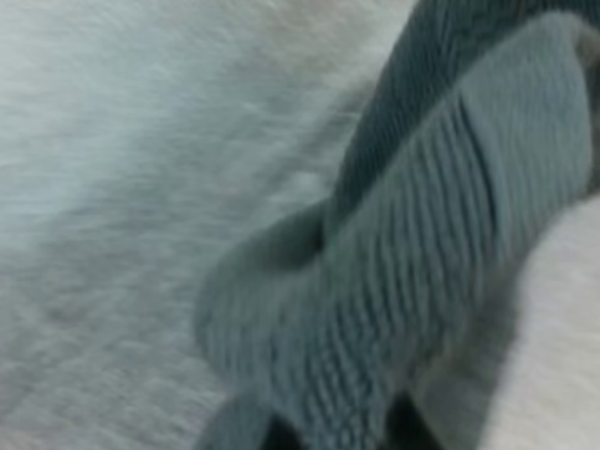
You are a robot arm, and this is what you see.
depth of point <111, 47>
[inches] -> 8.4 inches
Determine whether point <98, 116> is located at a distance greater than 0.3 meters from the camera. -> nope
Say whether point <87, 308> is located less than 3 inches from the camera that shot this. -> nope
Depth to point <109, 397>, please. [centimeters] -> 19.6 centimeters
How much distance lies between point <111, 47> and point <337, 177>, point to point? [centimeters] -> 7.5 centimeters
